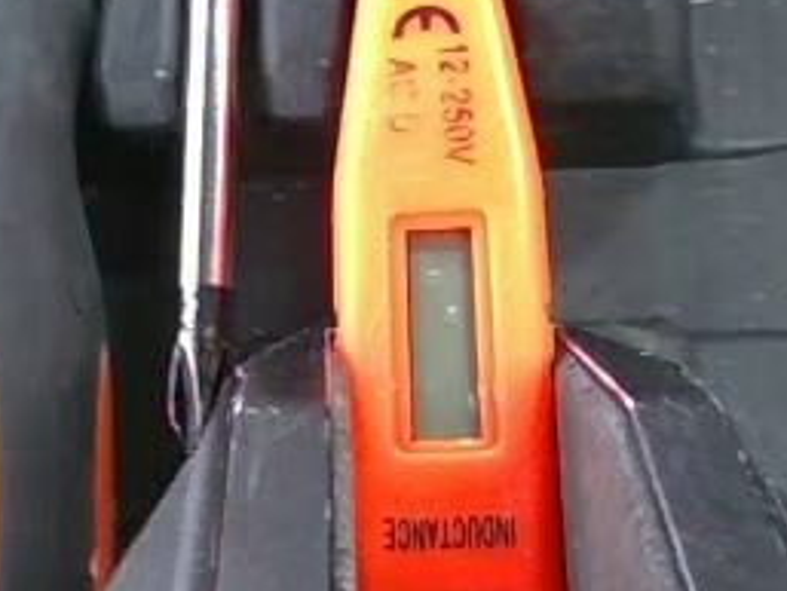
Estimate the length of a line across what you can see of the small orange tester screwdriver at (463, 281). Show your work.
Real size ≈ 1.6 cm
Edges: (339, 286), (550, 279)
Size in the image = sqrt((550 - 339)^2 + (286 - 279)^2) = 211 px
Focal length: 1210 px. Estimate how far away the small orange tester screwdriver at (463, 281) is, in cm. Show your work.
Distance = focal length * real size / size in the image = 1210 * 1.6 / 211 = 9.2 cm
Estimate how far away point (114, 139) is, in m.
0.12
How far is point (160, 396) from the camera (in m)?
0.12
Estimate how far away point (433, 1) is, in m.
0.10
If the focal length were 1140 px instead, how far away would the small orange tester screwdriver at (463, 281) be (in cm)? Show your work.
Distance = focal length * real size / size in the image = 1140 * 1.6 / 211 = 8.6 cm
